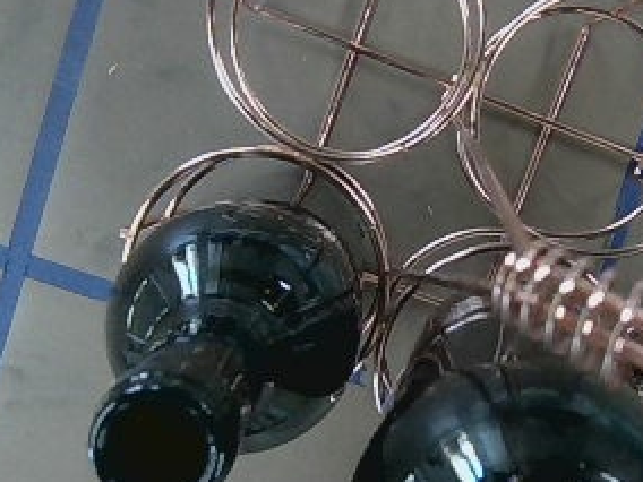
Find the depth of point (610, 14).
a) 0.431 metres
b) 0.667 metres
a) 0.431 metres
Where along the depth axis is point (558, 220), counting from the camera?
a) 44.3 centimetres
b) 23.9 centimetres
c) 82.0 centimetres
a) 44.3 centimetres
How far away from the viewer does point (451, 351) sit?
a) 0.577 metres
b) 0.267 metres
b) 0.267 metres
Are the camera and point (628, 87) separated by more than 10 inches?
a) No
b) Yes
b) Yes
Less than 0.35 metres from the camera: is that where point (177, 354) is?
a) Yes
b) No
a) Yes
